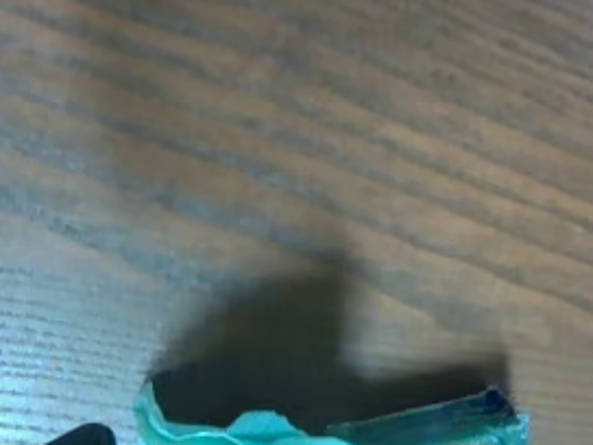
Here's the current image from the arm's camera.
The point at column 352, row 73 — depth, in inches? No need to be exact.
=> 8 in
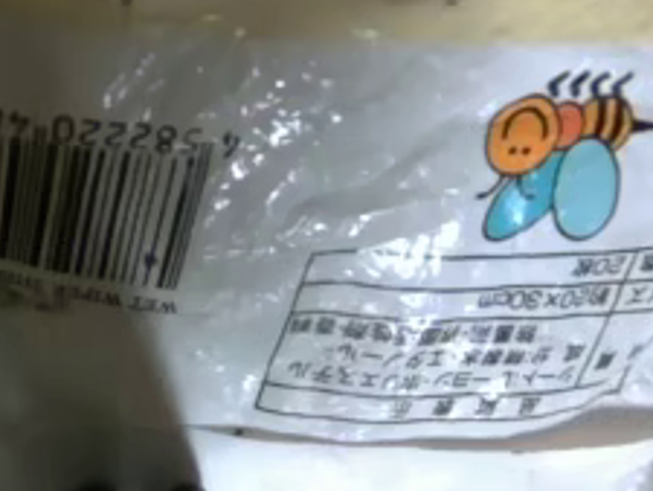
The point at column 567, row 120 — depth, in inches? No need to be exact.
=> 4 in
